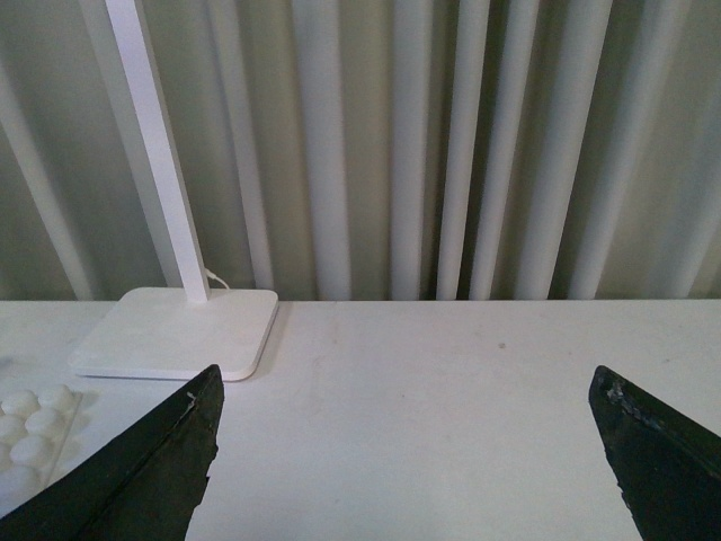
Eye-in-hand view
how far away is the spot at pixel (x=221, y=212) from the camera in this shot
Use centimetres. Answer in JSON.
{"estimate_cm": 60.1}
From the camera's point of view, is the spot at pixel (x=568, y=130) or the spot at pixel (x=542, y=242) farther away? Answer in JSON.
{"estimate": "spot at pixel (x=542, y=242)"}
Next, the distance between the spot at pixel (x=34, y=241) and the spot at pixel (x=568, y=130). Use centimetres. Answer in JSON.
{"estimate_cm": 70.9}
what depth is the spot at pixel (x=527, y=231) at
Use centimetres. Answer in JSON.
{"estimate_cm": 57.4}
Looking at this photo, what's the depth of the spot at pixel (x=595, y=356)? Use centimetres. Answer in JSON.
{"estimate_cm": 50.0}
